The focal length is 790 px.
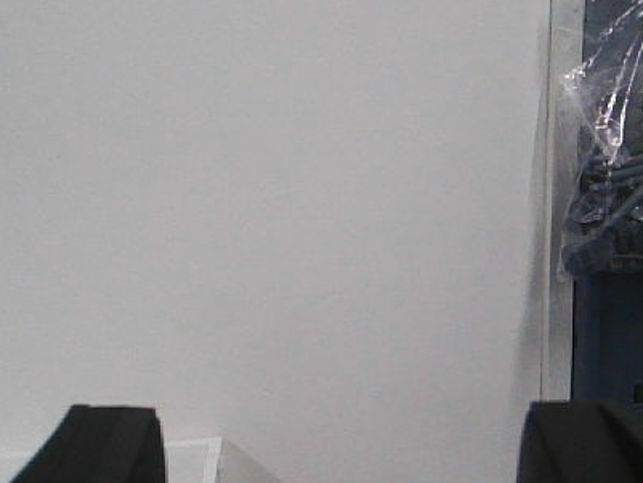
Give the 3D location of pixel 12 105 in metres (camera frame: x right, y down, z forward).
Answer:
(-0.264, -0.116, 0.686)

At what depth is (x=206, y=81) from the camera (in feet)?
2.27

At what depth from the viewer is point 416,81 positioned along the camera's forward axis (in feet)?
2.30

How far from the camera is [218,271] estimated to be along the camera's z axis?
72.7cm

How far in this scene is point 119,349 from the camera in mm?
737

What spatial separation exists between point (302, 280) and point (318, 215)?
62mm

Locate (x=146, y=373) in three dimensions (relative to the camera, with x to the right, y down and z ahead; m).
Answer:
(-0.163, 0.123, 0.743)

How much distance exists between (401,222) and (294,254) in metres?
0.10

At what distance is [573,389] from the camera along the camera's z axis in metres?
0.75

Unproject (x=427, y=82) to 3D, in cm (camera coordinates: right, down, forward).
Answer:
(9.4, -14.1, 70.2)

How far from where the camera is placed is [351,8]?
685mm

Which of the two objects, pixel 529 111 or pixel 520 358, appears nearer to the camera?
pixel 529 111

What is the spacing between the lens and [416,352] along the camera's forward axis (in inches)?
29.68

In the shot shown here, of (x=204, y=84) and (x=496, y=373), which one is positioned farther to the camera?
(x=496, y=373)

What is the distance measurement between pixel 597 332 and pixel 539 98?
22.2 cm

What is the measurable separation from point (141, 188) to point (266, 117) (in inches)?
5.02

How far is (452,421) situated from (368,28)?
38.1cm

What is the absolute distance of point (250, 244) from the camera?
0.72m

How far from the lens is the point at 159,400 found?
0.75m

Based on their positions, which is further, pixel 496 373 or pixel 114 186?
pixel 496 373

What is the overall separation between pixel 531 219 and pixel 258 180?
0.838 ft
